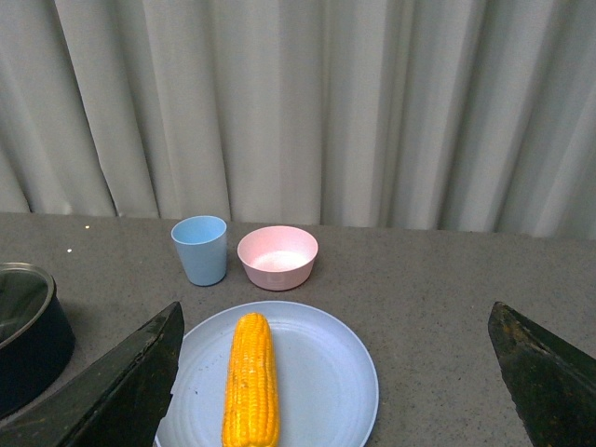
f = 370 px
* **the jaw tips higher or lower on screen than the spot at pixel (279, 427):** higher
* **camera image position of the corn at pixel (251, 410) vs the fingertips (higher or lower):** lower
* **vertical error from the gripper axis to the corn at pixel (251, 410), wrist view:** 22.8 centimetres down
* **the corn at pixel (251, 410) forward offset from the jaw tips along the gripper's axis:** 12.2 centimetres
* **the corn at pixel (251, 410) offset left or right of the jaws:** 4.9 centimetres left
